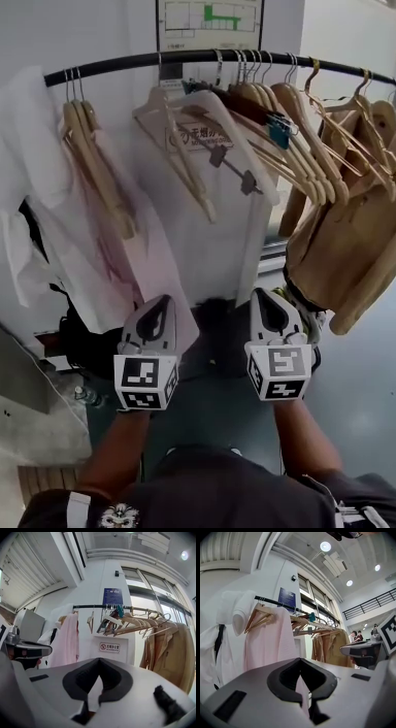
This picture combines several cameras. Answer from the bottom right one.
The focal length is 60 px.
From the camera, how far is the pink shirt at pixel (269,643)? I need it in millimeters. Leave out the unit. 168
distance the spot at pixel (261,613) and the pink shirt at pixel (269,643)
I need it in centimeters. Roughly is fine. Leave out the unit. 18
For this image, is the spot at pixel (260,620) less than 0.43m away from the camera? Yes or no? yes
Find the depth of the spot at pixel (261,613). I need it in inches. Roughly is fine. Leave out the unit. 10
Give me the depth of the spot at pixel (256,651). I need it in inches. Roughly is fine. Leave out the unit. 9
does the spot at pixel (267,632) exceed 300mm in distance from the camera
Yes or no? no
